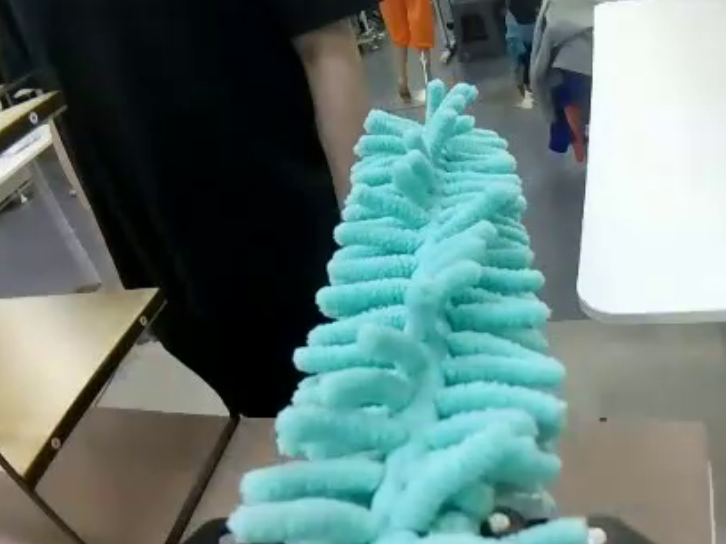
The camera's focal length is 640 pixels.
Operator: What distance is pixel (47, 280) from the camera at? Round it. Spell it out.
Robot: two hundred eighty-five centimetres
Operator: From where this photo was taken, how far away is pixel (100, 429)? Round it. Spell it out.
Robot: sixty-four centimetres
Operator: Estimate the distance from the camera to pixel (319, 43). Round it. Spell it out.
Robot: sixty-seven centimetres
Operator: How much farther off is pixel (120, 354) than pixel (709, 511)? Round it. Spell it out.
Robot: eight centimetres
Operator: Is the camera closer to pixel (63, 406) than to pixel (604, 399)? Write 1 for yes and 0 for no.
Robot: 1
